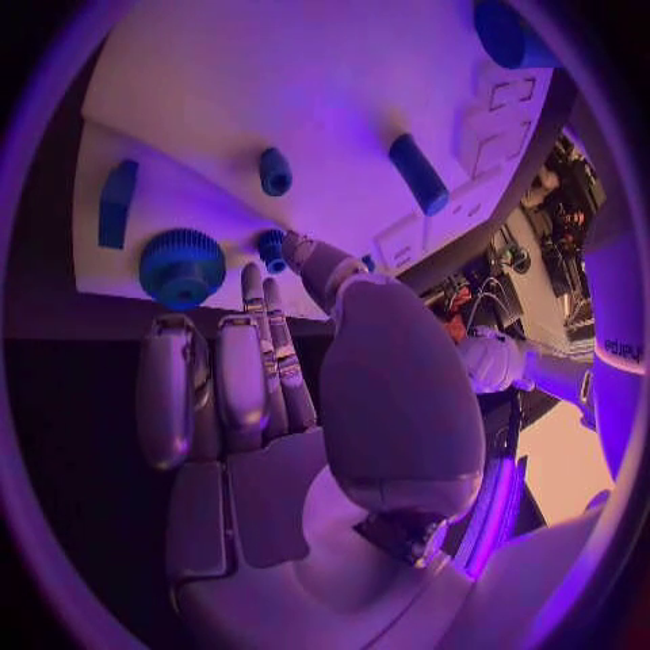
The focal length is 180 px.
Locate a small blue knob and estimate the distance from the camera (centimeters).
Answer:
(275, 171), 6.2 centimeters

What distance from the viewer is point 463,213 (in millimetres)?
181

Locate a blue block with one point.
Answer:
[117,203]

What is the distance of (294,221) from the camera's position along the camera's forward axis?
115mm

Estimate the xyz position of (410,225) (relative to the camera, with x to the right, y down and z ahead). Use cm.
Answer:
(9.7, -8.5, 17.0)

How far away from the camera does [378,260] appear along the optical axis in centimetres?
23.8

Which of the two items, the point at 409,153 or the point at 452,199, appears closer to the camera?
the point at 409,153

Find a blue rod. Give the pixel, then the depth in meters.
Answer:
[417, 171], 0.072 meters

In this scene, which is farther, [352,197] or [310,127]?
[352,197]

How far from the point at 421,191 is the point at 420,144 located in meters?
0.04

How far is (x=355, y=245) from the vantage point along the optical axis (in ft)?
0.60

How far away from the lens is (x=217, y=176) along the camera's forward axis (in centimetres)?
6.4

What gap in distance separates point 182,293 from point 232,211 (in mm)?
57

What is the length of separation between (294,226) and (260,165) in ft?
0.19

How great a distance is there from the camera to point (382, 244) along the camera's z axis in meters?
0.19

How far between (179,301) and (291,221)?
0.09 m

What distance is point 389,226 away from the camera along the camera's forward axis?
0.572 feet

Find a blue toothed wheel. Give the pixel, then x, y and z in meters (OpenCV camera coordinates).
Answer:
(180,266), at (-0.086, -0.029, 0.092)

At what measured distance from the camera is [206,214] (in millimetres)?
88

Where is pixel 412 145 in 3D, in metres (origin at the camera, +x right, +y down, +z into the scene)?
(0.050, -0.078, 0.073)

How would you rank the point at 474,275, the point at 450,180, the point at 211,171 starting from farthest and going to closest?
1. the point at 474,275
2. the point at 450,180
3. the point at 211,171
